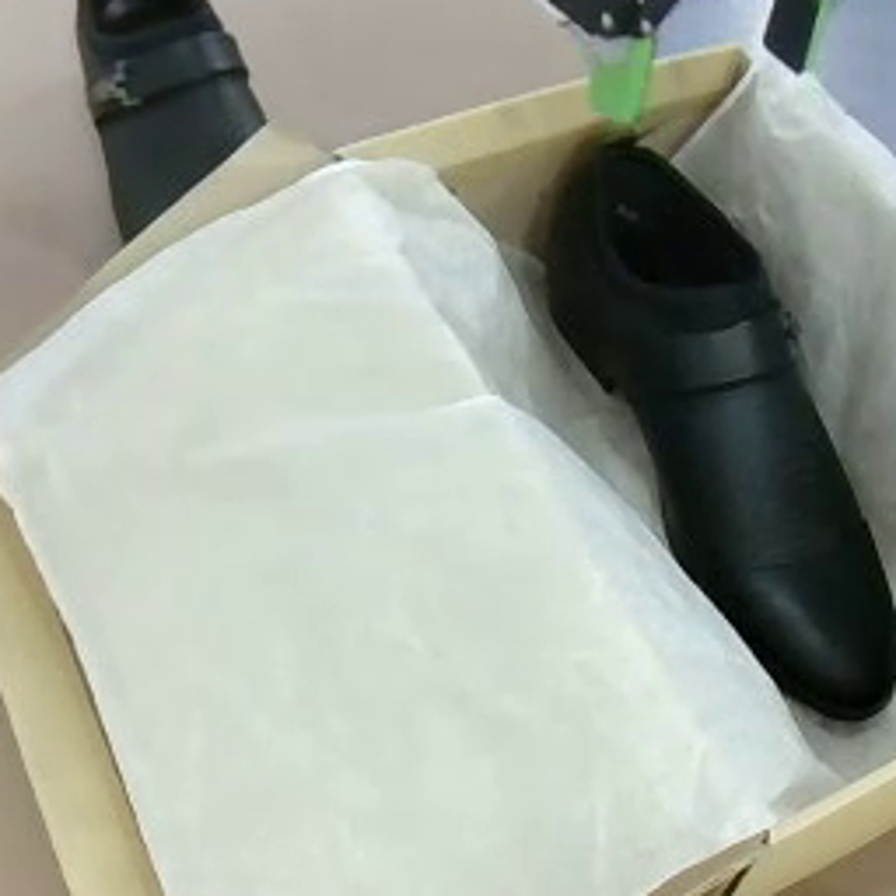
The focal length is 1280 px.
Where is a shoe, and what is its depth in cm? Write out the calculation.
Position in the image: (624, 285)
Edges: (658, 471), (808, 394)
Apparent size = sqrt((808 - 658)**2 + (471 - 394)**2) = 169 px
Actual size ~ 6.4 cm
Depth = focal length * actual size / apparent size = 1280 * 6.4 / 169 = 48.5 cm
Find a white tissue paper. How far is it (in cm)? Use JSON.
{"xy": [432, 719], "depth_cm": 36.6}
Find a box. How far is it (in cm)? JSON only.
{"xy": [502, 159], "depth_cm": 47.3}
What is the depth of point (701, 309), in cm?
44.4
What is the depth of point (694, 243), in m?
0.478
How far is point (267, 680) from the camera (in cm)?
39.2
